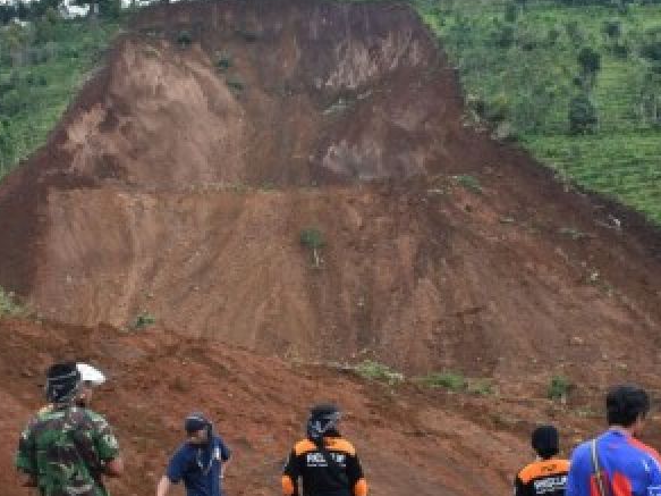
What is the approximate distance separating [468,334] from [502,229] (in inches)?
187

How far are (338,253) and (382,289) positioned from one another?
2125 millimetres

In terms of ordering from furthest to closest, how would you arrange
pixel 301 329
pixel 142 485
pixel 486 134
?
pixel 486 134 → pixel 301 329 → pixel 142 485

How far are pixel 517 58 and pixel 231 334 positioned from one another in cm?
2010

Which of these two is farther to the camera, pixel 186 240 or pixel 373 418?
pixel 186 240

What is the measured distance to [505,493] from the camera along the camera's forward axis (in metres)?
14.3

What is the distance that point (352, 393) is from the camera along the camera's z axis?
16.4 meters

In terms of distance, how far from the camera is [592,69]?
132ft

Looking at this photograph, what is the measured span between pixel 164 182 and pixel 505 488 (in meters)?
28.1

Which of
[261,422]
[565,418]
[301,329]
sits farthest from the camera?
[301,329]

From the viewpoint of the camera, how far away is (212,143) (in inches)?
1753

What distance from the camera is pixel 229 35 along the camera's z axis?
5277cm

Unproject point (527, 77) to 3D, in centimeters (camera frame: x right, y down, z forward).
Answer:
(668, -574, 3992)

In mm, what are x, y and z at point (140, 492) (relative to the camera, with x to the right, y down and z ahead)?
(-1981, 2535, 12061)

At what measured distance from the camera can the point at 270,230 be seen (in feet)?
102

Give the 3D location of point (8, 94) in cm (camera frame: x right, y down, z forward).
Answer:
(-1285, -609, 4700)

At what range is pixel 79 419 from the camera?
17.5 feet

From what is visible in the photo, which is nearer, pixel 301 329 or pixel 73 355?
pixel 73 355

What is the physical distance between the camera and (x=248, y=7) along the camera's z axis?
5419cm

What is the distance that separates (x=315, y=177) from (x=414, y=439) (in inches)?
1022

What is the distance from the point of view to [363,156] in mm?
40006

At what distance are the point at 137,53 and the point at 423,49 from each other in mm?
11402

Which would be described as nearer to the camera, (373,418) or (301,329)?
(373,418)
